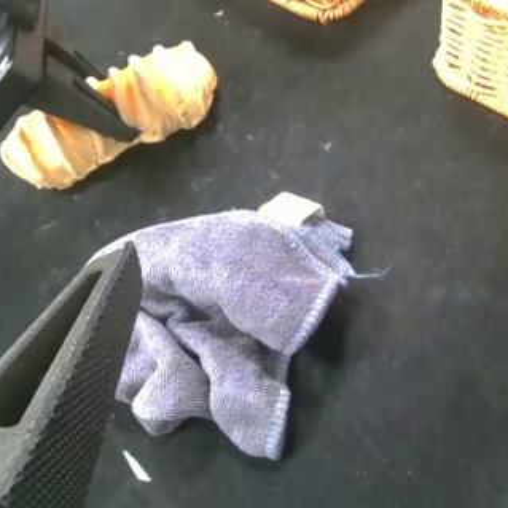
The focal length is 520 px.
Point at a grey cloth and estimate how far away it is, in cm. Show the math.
Pixel: (246, 276)
Opposite edges: (226, 434), (247, 210)
Size in pixels = sqrt((247 - 226)^2 + (434 - 210)^2) = 225 px
Real size: about 10.4 cm
Depth = focal length * real size / size in pixels = 520 * 10.4 / 225 = 24.0 cm
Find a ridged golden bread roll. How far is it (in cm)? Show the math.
Pixel: (160, 93)
Opposite edges: (7, 166), (210, 68)
Size in pixels = sqrt((210 - 7)^2 + (166 - 68)^2) = 225 px
Real size: about 14.4 cm
Depth = focal length * real size / size in pixels = 520 * 14.4 / 225 = 33.3 cm
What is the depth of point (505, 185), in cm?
27.2
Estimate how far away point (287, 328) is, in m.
0.229
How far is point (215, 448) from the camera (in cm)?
25.3
